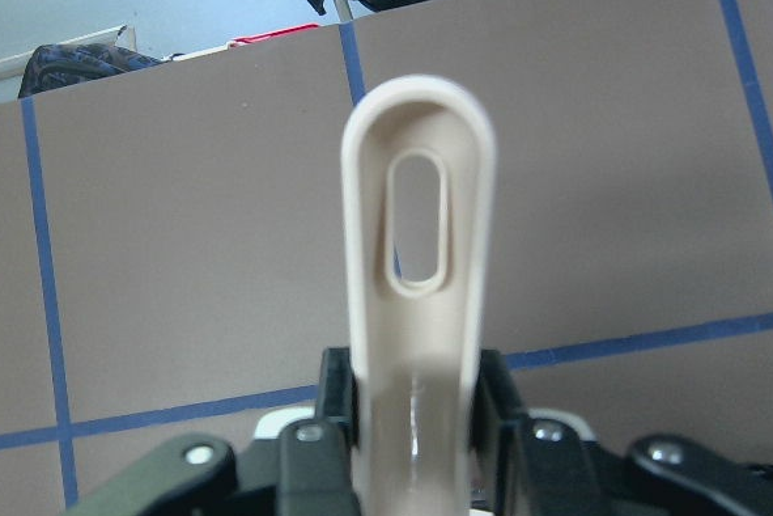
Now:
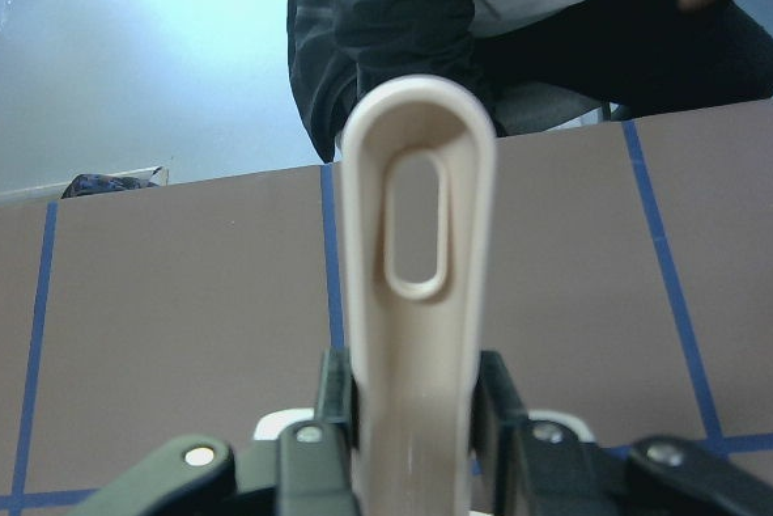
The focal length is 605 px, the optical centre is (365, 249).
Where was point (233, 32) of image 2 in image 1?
out of view
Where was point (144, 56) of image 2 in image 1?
out of view
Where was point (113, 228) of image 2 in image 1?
[104, 123]
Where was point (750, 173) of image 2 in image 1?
out of view
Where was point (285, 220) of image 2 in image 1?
[306, 97]
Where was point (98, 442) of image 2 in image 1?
[138, 364]
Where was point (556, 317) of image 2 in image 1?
[632, 187]
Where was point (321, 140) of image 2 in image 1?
out of view
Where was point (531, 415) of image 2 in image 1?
on the gripper
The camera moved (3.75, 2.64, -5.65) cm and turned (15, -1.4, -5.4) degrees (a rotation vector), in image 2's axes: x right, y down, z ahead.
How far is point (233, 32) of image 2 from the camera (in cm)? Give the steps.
Same point in image 1: out of view, so can't triangulate
Depth by eye ≈ 151.1 cm
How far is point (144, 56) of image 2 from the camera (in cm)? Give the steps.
Same point in image 1: out of view, so can't triangulate
Depth by eye ≈ 152.2 cm
